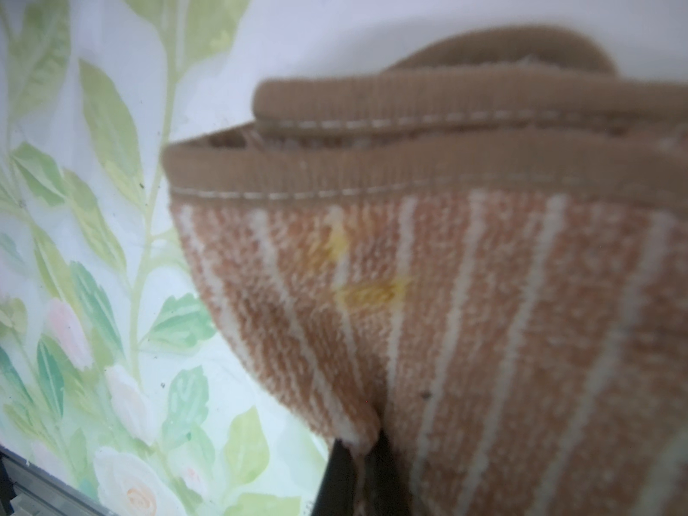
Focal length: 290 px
Need depth of the point at 68,70 from the camera. Round it. Answer: About 0.12 m.
Find the depth of the point at 107,209. Round it. Answer: About 0.13 m.
Compared with the point at 28,211, is the point at 119,235 closer to the camera? True or false? Answer: True.
Estimate the distance that separates the point at 397,357 and the point at 107,209. Round it. Answer: About 0.13 m.
Can you tell how far the point at 60,320 is from the camera? Round it. Answer: About 0.17 m.
I want to know how far the point at 287,47 is from the camera. Round it. Answer: About 0.08 m.
Say how far the point at 287,47 is from the point at 28,211. Round it. Answer: About 0.16 m.
